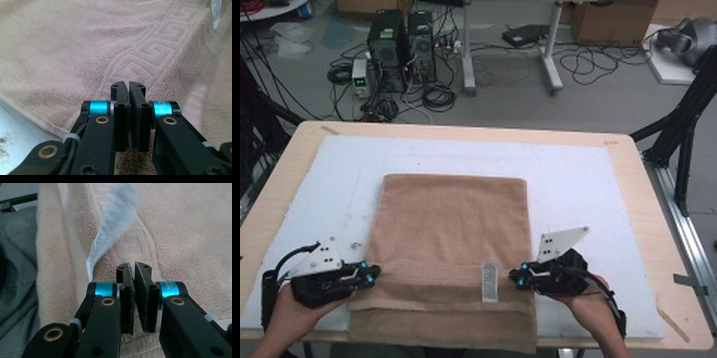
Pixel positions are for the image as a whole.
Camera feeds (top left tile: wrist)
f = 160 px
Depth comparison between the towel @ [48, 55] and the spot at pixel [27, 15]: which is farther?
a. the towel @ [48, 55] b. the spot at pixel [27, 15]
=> b
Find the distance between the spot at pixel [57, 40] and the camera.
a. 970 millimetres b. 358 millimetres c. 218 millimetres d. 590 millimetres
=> c
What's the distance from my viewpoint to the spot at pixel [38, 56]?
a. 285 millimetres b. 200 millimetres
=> b
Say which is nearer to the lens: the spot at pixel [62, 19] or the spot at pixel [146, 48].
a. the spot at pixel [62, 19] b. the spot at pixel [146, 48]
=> b
